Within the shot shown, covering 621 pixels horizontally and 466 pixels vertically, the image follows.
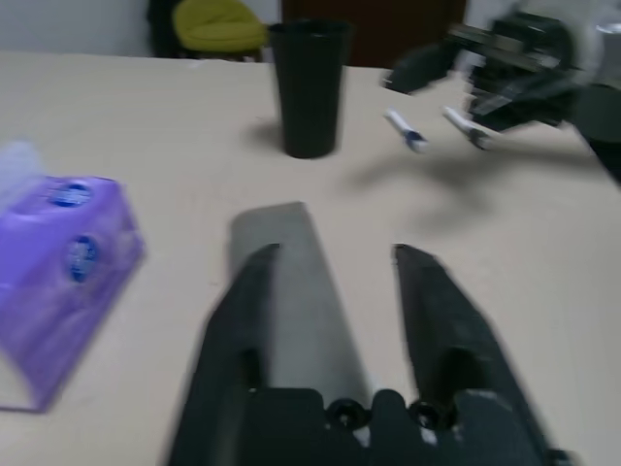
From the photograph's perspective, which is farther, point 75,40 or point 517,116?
point 75,40

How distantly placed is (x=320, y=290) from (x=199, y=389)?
15.1 cm

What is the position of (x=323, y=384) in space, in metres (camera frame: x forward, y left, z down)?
(0.174, -0.007, 0.069)

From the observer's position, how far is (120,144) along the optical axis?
0.463 metres

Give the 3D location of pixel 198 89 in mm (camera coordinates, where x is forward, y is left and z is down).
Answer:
(640, 185, -243)

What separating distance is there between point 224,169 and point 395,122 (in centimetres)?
22.3

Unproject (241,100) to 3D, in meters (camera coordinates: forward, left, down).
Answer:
(0.587, 0.104, -0.206)

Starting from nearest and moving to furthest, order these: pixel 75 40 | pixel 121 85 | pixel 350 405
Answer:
pixel 350 405 < pixel 121 85 < pixel 75 40

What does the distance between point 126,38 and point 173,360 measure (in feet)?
7.915

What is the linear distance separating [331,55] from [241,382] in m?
0.360

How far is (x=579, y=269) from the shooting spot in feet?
0.853

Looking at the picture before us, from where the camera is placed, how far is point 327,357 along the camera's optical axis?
184 mm

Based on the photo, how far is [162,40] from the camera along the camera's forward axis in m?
2.169

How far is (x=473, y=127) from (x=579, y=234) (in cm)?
21.2

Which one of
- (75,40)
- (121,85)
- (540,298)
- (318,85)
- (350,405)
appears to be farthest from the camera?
(75,40)

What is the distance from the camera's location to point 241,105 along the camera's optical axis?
566 millimetres

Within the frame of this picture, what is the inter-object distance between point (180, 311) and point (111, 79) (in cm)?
65.1

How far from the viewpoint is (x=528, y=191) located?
0.347m

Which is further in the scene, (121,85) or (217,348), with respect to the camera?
(121,85)

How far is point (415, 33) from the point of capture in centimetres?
188.6

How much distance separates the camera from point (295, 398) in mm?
62

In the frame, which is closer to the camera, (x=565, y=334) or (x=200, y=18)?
(x=565, y=334)

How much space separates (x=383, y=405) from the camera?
0.204 feet
